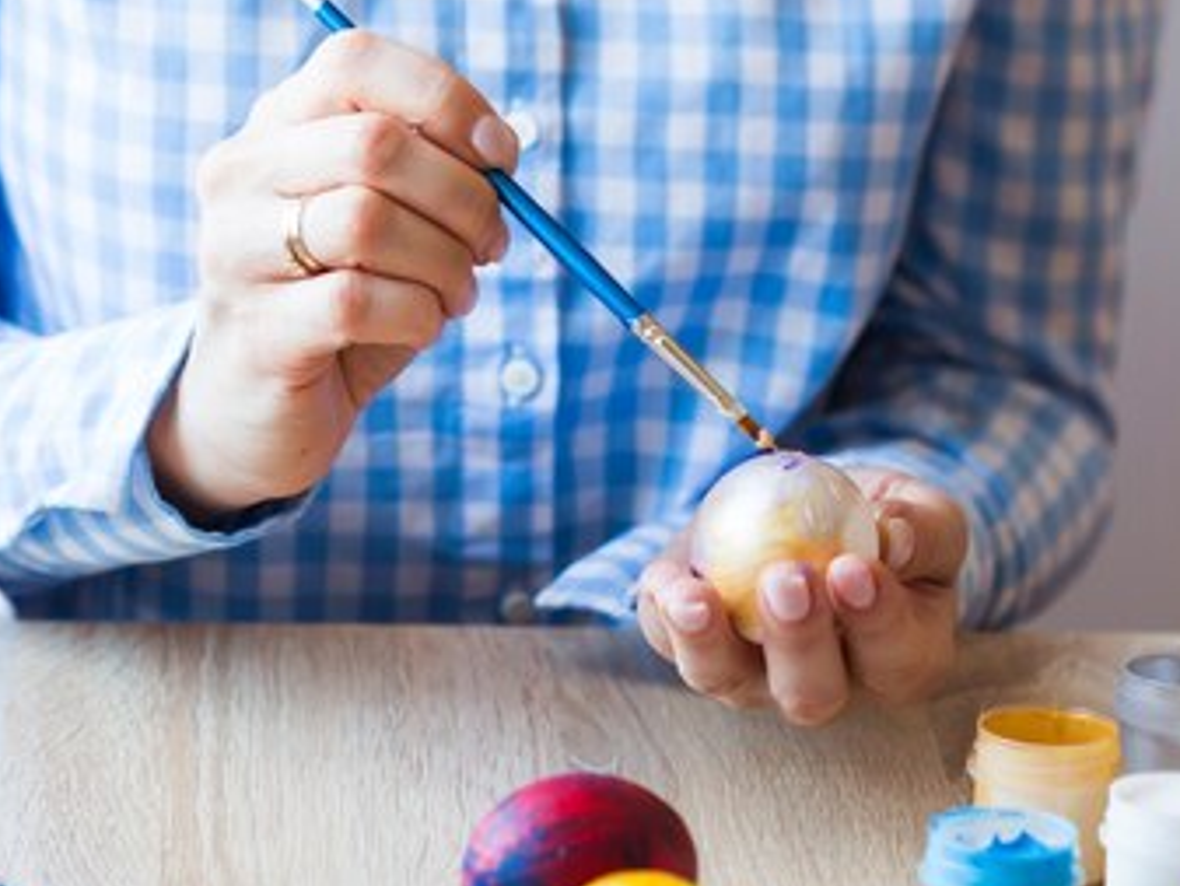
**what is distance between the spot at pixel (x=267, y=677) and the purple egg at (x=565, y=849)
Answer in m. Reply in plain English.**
The spot at pixel (x=267, y=677) and the purple egg at (x=565, y=849) are 0.228 m apart.

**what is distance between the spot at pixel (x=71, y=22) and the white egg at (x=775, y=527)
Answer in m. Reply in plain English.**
The spot at pixel (x=71, y=22) and the white egg at (x=775, y=527) are 0.315 m apart.

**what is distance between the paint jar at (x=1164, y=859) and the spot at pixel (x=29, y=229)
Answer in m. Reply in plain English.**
The paint jar at (x=1164, y=859) and the spot at pixel (x=29, y=229) are 0.501 m apart.

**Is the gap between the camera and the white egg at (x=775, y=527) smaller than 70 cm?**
No.

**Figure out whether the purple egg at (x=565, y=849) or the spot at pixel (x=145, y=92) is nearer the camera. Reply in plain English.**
Of the two, the spot at pixel (x=145, y=92) and the purple egg at (x=565, y=849), the one nearest the camera is the purple egg at (x=565, y=849).

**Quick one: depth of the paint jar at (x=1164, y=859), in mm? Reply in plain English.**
From the viewpoint of this photo, the paint jar at (x=1164, y=859) is 1163 mm away.

